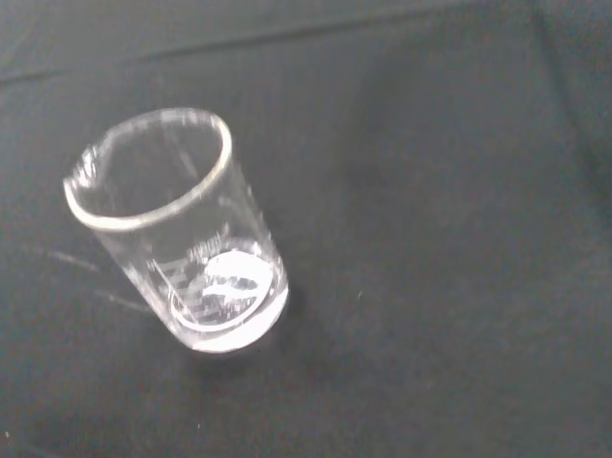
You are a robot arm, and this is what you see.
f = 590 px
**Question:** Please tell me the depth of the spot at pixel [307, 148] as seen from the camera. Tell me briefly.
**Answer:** About 36.5 centimeters from the camera.

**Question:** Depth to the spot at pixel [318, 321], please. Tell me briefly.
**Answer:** About 27.8 centimeters.

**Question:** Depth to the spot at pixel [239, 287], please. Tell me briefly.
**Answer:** Somewhere near 26.3 centimeters.

